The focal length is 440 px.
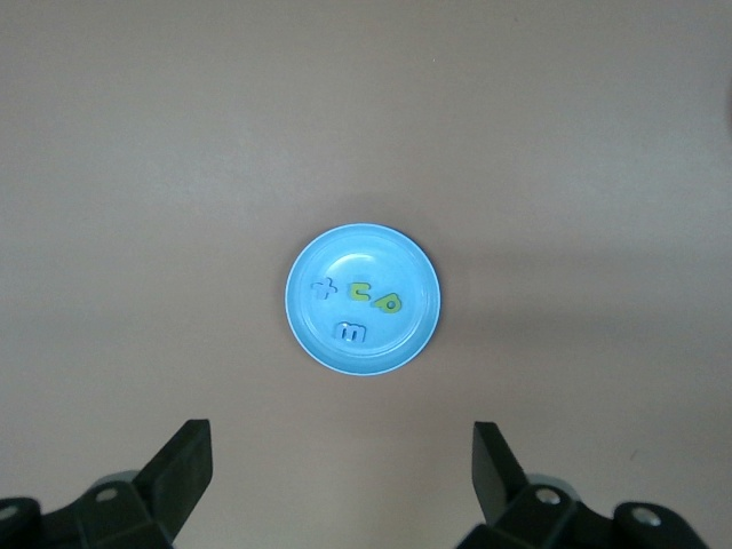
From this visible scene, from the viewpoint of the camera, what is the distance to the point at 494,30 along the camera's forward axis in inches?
21.30

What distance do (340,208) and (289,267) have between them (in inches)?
4.04

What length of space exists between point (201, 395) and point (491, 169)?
499 mm

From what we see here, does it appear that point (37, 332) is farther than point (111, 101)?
Yes

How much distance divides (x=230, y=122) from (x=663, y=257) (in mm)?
591

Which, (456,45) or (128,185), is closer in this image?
(456,45)

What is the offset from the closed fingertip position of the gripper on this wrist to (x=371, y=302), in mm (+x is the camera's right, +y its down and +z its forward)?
(12, -32, 427)

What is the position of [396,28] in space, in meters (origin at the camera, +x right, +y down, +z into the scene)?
(0.033, -0.310, 0.544)

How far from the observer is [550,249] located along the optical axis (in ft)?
1.902

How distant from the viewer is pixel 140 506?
0.101m

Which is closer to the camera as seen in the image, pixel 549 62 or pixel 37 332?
pixel 549 62

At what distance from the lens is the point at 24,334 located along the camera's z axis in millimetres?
616

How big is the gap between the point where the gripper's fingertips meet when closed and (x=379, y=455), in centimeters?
50.3

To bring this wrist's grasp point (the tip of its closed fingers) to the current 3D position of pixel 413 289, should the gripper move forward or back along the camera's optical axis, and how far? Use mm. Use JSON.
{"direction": "forward", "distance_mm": 422}

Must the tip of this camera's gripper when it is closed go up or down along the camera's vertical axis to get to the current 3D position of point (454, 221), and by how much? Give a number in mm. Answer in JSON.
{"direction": "up", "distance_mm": 138}

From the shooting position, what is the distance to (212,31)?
1.802 feet

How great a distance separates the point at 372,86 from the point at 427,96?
70 mm

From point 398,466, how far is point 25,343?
55.4 cm

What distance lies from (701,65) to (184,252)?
69.5cm

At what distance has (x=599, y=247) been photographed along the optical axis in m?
0.578

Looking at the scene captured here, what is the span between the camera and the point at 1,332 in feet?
2.021

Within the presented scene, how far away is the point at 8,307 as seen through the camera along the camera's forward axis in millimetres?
610

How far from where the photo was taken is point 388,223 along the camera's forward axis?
0.581 m

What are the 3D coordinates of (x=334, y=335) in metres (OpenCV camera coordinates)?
(-0.047, 0.076, 0.597)

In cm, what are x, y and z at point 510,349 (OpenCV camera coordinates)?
(19.1, 9.5, 60.1)
